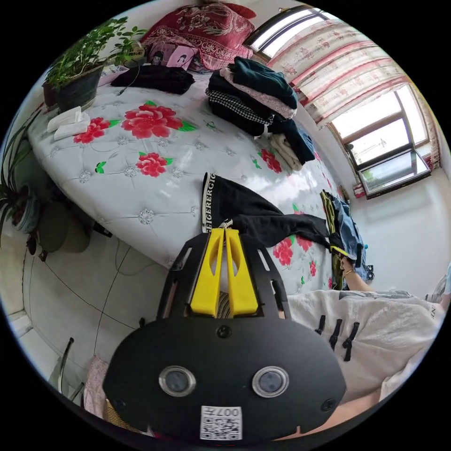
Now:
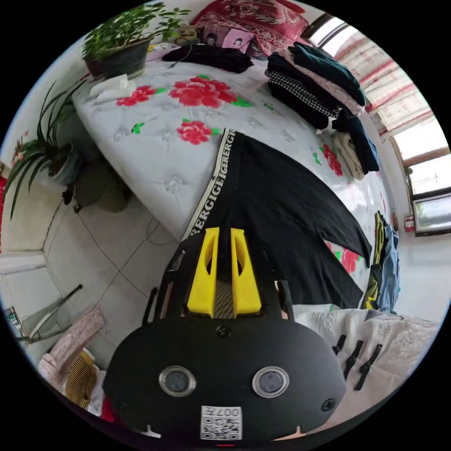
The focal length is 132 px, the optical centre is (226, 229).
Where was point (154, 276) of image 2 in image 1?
[137, 308]
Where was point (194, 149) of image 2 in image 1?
[155, 181]
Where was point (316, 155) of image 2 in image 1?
[256, 161]
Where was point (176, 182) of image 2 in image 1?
[148, 214]
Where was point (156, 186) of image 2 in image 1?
[132, 220]
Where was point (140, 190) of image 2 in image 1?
[117, 227]
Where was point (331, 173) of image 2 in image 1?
[271, 172]
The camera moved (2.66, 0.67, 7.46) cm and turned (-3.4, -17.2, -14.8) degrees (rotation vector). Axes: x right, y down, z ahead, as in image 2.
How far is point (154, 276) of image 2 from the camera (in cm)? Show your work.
Match in image 1: (137, 308)
Lens distortion: too large to triangulate
Estimated depth ≈ 113.8 cm
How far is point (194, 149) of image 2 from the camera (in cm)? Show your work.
Match in image 1: (155, 181)
Lens distortion: too large to triangulate
Estimated depth ≈ 29.6 cm
